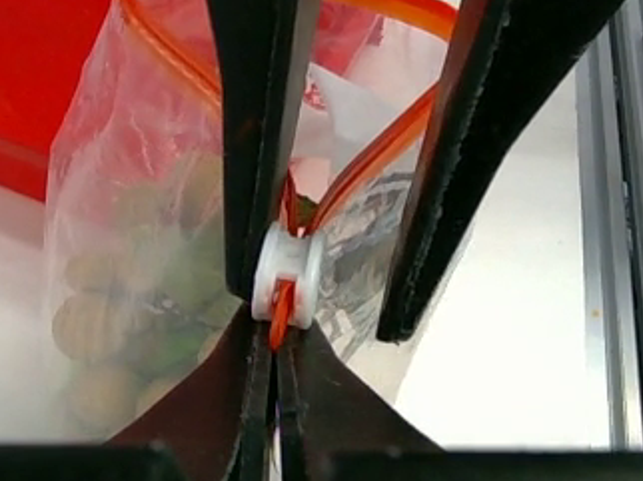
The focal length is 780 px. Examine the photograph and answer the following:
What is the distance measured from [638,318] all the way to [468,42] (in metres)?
0.395

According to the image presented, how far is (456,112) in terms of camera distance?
104 mm

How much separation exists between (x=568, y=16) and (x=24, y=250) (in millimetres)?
389

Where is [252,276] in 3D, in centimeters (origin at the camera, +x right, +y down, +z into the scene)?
(-1.1, 0.6, 12.7)

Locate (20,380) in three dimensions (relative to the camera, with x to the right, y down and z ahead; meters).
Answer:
(-0.150, 0.070, 0.384)

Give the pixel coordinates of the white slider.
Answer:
[282,272]

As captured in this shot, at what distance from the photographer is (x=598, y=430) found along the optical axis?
40.2 centimetres

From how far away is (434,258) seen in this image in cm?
11.8

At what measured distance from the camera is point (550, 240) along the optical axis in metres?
0.468

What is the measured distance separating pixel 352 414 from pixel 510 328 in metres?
0.353

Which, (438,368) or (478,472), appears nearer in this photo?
(478,472)

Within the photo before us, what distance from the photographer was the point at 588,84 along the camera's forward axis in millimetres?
561

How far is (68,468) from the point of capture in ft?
0.112

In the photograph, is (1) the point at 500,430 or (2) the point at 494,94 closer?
(2) the point at 494,94

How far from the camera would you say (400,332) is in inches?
4.99

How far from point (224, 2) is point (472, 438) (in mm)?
329

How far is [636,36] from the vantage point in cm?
59.5
